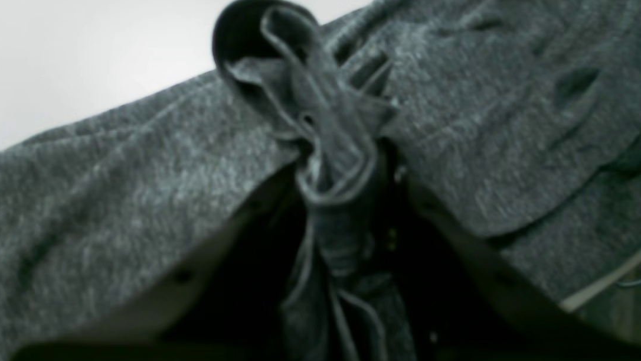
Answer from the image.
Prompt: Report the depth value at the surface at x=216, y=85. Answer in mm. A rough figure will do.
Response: Roughly 158 mm from the viewpoint.

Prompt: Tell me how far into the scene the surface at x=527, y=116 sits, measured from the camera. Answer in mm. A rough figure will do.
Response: 152 mm, roughly.

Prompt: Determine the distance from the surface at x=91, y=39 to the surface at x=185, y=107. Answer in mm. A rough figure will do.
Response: Around 61 mm, point to point.

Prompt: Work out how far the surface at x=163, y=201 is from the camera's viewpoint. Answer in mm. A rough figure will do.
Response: 153 mm.

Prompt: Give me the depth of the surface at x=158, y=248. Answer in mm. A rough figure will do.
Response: That's 151 mm.

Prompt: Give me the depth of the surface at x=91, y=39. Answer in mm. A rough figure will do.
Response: Its depth is about 166 mm.

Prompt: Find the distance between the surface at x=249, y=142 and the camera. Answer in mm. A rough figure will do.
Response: Somewhere near 154 mm.

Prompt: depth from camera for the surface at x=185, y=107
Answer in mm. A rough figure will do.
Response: It's roughly 158 mm from the lens.

